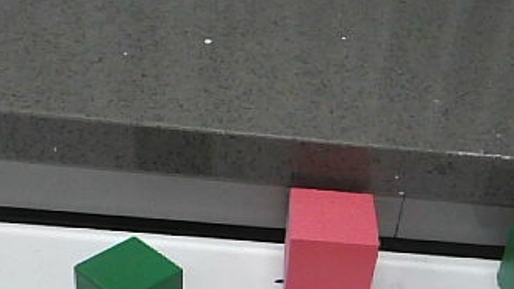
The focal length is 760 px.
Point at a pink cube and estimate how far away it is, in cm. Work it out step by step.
Location: (330, 261)
Endpoints: (286, 246), (377, 253)
Apparent span = sqrt((377 - 286)**2 + (253 - 246)**2) = 91 px
Real span ~ 5.9 cm
Depth = focal length * real span / apparent span = 760 * 5.9 / 91 = 49.3 cm
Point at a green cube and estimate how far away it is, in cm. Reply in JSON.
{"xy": [128, 286], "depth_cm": 46.1}
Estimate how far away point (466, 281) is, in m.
0.572
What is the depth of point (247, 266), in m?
0.562
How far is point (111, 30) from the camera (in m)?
0.649
